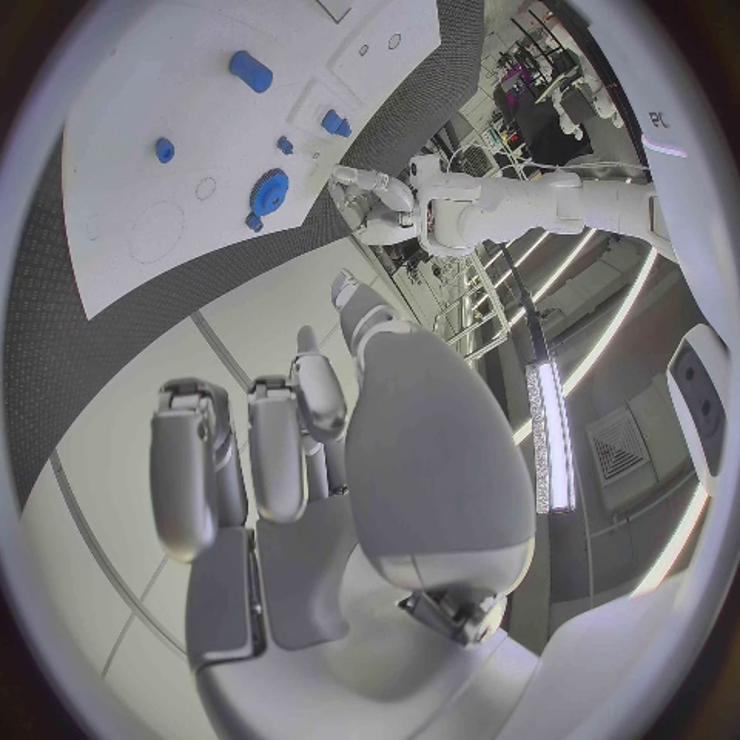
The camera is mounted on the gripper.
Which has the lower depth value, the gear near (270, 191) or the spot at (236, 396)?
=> Going with the gear near (270, 191).
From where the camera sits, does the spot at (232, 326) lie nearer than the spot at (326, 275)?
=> yes
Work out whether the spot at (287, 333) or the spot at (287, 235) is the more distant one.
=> The spot at (287, 333) is farther.
